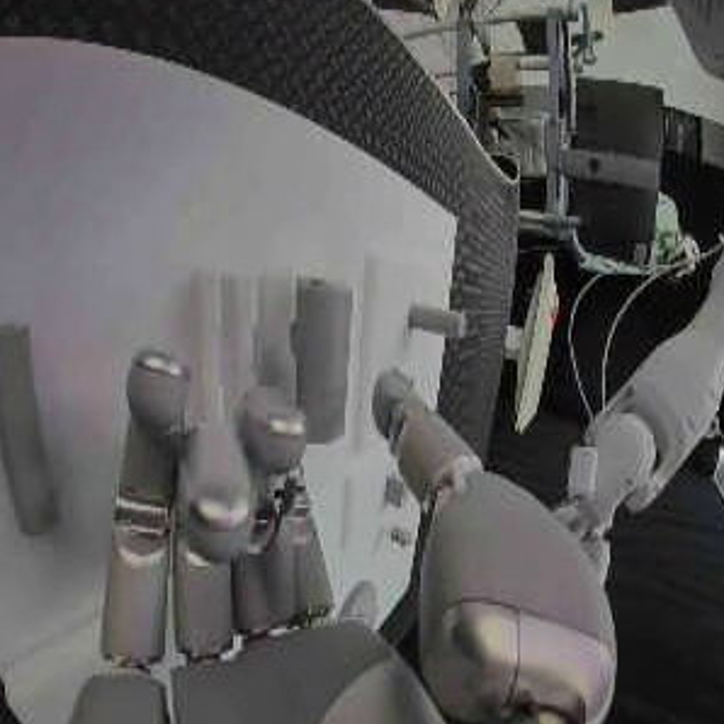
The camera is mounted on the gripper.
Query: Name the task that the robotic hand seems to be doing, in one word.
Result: Grasping
Query: What's the distance between the board near (78, 217) and the short cylinder near (324, 355)? Answer in millimeters. Just the number.
Result: 110
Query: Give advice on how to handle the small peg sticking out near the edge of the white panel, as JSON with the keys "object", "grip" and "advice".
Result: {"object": "small peg", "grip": "pinch between thumb and fingertip", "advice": "close gently and pull straight along its length without twisting"}
Query: So how far is pixel (382, 307) from pixel (236, 227)? Answer in millimeters. Just the number.
Result: 123
Query: Between the board near (78, 217) and the short cylinder near (324, 355), which is further from where the shot was taken?
Result: short cylinder
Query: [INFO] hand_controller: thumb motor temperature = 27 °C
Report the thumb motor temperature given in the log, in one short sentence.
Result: The thumb motor temperature is 27 °C.
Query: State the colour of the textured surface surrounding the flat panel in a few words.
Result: Black or dark grey
